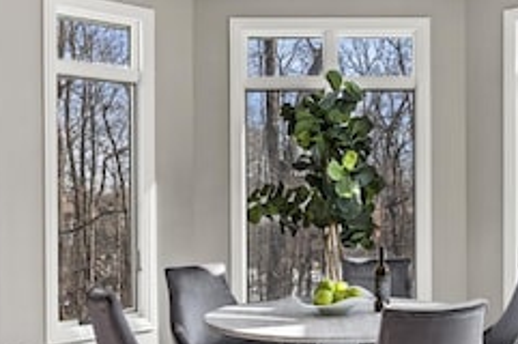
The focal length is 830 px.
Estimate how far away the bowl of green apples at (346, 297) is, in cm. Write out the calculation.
Endpoints: (312, 295), (373, 299)
Actual size ~ 29.9 cm
Size in pixels = sqrt((373 - 312)**2 + (299 - 295)**2) = 61 px
Depth = focal length * actual size / size in pixels = 830 * 29.9 / 61 = 406.8 cm
